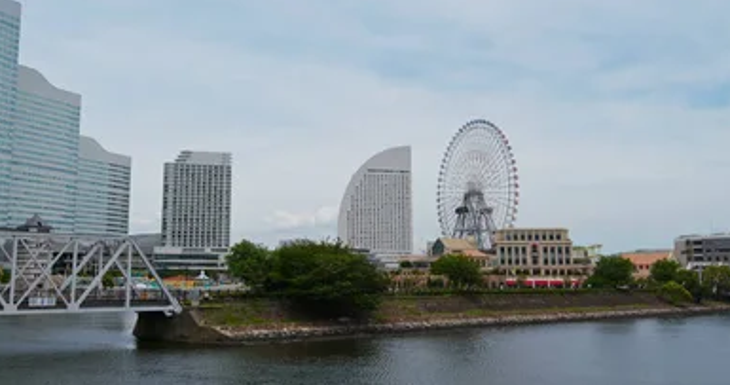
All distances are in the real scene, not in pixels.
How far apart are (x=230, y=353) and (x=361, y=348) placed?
13.5 metres

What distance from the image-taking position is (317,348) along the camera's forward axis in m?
71.8

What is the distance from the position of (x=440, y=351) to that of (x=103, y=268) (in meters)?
32.5

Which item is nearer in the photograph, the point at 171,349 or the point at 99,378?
the point at 99,378

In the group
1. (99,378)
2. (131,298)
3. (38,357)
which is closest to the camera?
(99,378)

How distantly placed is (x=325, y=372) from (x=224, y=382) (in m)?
8.32

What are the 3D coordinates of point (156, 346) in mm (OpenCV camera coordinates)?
(-20092, 14822, 71231)

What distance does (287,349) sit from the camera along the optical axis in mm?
69467

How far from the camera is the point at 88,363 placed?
193 ft

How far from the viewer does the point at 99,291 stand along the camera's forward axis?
72.8 metres

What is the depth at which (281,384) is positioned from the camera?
1977 inches

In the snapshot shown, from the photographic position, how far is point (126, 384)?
49.3 m

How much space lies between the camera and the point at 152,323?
76996 millimetres

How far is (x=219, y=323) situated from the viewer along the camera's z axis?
246 ft

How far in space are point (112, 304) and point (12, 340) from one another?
16475mm

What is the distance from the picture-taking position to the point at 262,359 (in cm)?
6198

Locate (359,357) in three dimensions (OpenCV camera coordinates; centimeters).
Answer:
(-56, 1420, 6502)

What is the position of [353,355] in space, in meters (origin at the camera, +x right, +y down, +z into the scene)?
(-1.07, 14.30, 66.18)

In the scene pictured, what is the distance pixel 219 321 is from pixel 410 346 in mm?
19413

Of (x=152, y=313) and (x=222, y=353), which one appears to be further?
(x=152, y=313)

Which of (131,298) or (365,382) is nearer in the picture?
(365,382)

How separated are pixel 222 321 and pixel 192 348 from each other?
661 cm

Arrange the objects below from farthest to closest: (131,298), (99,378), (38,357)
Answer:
1. (131,298)
2. (38,357)
3. (99,378)
